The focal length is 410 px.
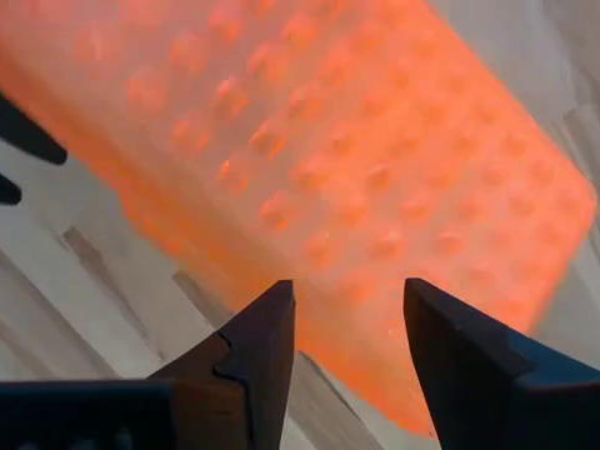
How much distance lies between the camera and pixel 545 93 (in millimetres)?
208

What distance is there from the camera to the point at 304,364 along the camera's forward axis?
280 millimetres

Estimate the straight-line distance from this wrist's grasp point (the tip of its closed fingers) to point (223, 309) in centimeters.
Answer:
18.2

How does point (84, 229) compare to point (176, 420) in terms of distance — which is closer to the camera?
point (176, 420)

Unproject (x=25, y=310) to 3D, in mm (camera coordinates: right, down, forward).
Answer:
(-193, 61, 292)

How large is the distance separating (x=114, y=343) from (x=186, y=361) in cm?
26.3

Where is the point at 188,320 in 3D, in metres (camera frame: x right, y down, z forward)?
(-0.076, 0.065, 0.279)

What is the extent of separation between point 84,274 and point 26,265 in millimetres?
40

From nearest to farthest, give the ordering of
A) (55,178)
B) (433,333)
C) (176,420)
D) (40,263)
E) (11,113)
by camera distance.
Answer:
(176,420)
(433,333)
(11,113)
(55,178)
(40,263)

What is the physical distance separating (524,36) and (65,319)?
0.335 metres

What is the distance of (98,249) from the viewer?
10.60 inches

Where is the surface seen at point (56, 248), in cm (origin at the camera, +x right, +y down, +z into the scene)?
(-16.0, 1.5, 27.2)

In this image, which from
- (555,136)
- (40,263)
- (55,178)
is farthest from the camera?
(40,263)

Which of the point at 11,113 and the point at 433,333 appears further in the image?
the point at 11,113

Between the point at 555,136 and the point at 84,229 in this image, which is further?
the point at 84,229

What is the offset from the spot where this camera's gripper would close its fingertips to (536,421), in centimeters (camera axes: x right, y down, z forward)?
(1.6, 0.7, -5.6)

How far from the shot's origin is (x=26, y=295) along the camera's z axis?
287 mm

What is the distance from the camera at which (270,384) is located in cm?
7.3

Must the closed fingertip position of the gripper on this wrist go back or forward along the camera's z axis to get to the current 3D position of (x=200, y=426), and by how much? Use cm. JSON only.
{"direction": "back", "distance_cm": 6.8}

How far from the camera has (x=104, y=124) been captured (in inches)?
5.06

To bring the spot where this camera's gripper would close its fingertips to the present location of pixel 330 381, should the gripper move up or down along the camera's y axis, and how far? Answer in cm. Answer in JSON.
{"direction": "down", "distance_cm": 9.1}

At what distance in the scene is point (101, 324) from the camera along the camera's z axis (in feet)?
0.945

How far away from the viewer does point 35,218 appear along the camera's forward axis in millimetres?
267

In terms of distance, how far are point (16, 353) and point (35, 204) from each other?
0.122m

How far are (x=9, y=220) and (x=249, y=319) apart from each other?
0.860 ft

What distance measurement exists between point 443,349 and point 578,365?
0.025 m

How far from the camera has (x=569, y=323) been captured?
247 mm
